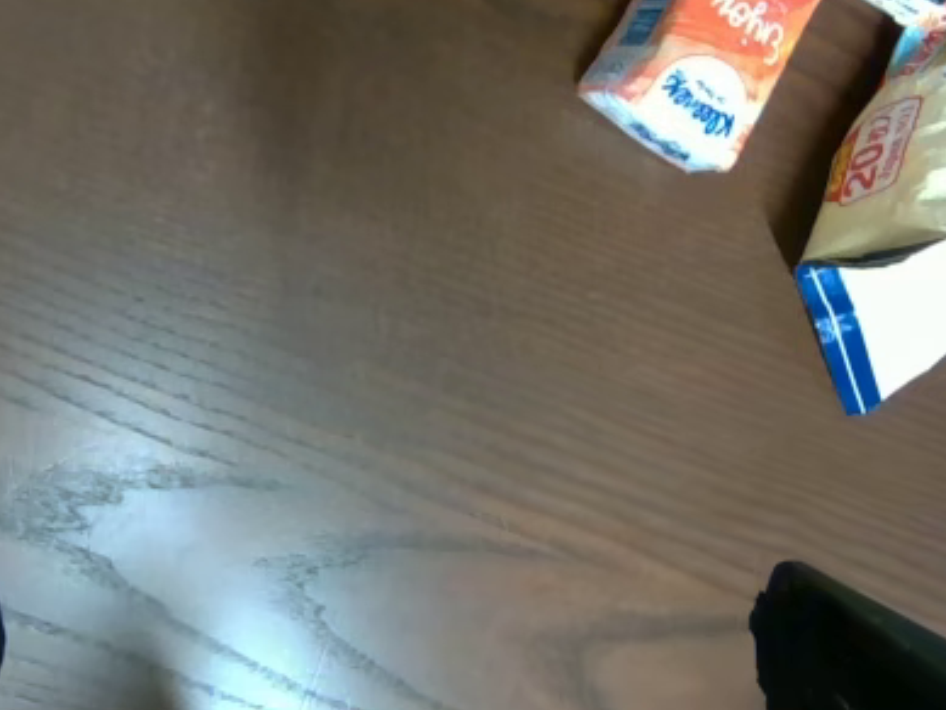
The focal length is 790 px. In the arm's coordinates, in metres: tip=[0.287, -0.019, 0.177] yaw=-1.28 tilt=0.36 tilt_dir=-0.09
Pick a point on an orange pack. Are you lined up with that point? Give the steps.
Orange pack: pixel (682, 76)
Where the gripper would land: (292, 364)
Error right in the image ≈ 0.119 m
Error up in the image ≈ 0.096 m
Image right, in the arm's axes = (cos(yaw), sin(yaw)) = (cos(-1.28), sin(-1.28)) = (0.287, -0.958)
Image up, in the arm's axes = (-sin(yaw), cos(yaw)) = (0.958, 0.287)
Move = error right × image right + error up × image up = 0.119 × (0.287, -0.958) + 0.096 × (0.958, 0.287) = (0.126, -0.086) m
Goal = tip + move = (0.287, -0.019) + (0.126, -0.086) = (0.413, -0.105) m
Distance to move = √(0.126² + (-0.086)²) = 0.153 m
Lined up (within 0.02 m)? 0.153 ≥ 0.02, so no
